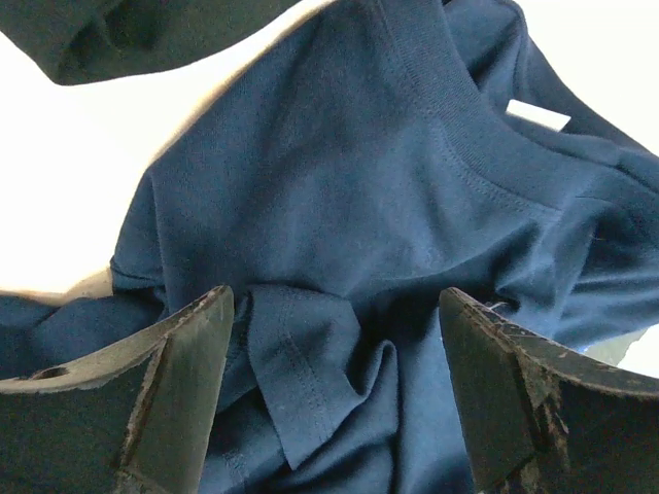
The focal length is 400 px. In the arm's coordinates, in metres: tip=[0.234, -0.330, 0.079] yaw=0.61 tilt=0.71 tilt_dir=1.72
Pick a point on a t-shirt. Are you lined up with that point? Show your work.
T-shirt: pixel (460, 192)
Going straight down, the gripper lands at: (312, 274)
Error right in the image ≈ 0.059 m
Error up in the image ≈ 0.036 m
Image right, in the arm's axes = (cos(yaw), sin(yaw)) = (cos(0.61), sin(0.61)) = (0.820, 0.573)
Image up, in the arm's axes = (-sin(yaw), cos(yaw)) = (-0.573, 0.820)
Move = error right × image right + error up × image up = 0.059 × (0.820, 0.573) + 0.036 × (-0.573, 0.820) = (0.028, 0.063) m
Goal = tip + move = (0.234, -0.330) + (0.028, 0.063) = (0.262, -0.267) m
Length of the move = √(0.028² + 0.063²) = 0.069 m
Lined up (within 0.02 m)? 0.069 ≥ 0.02, so no
